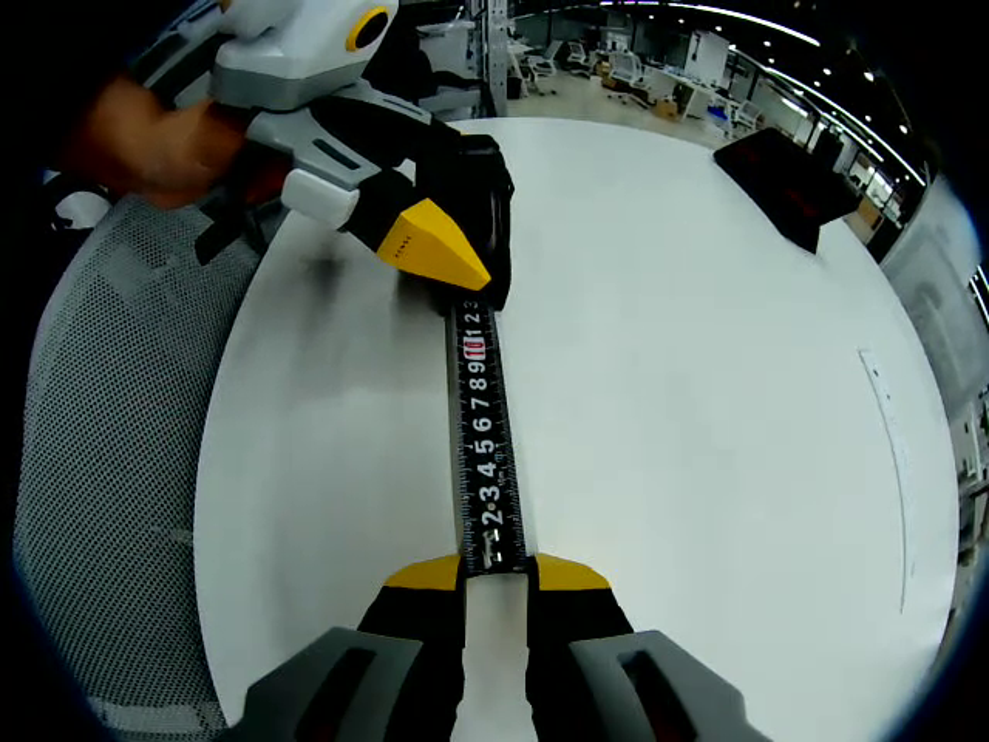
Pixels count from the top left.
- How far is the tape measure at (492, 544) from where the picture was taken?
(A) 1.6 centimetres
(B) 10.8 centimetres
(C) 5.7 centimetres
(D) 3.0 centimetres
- B
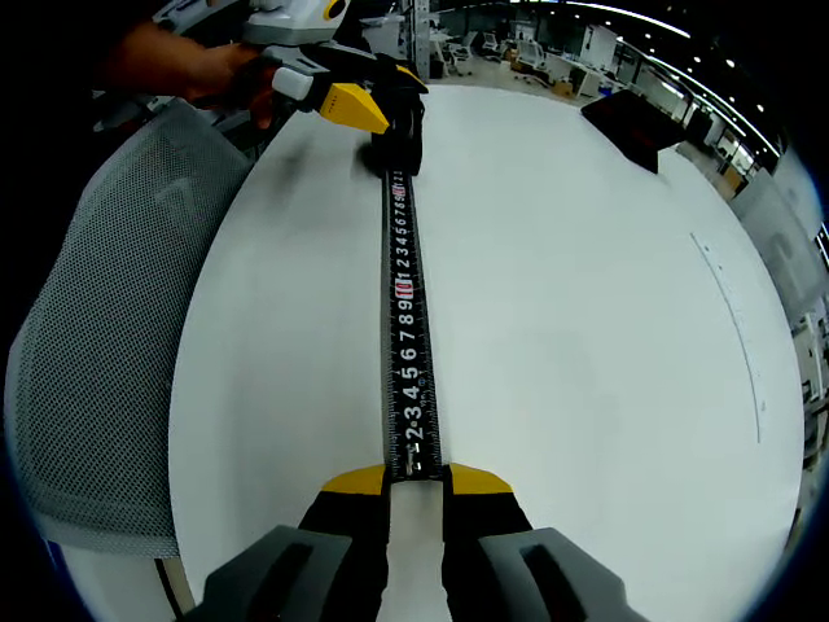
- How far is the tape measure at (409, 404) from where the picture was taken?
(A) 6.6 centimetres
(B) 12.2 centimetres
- B
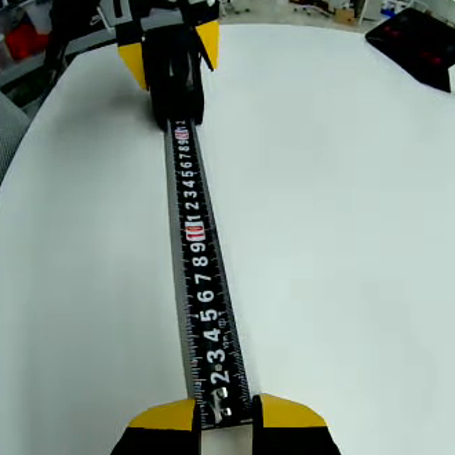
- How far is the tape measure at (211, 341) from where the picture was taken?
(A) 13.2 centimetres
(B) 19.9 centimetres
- A
